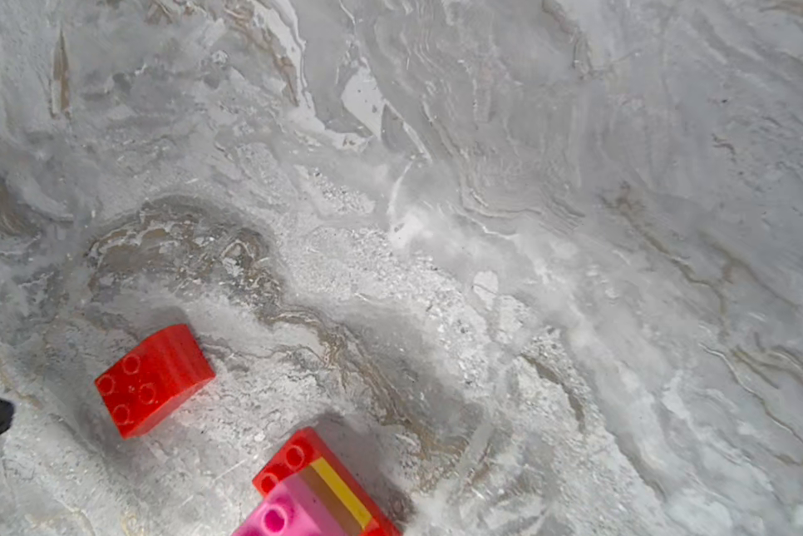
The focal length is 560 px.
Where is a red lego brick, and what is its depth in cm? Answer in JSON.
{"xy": [165, 371], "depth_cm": 26.8}
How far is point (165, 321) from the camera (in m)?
0.293
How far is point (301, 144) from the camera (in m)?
0.294
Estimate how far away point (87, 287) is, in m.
0.305
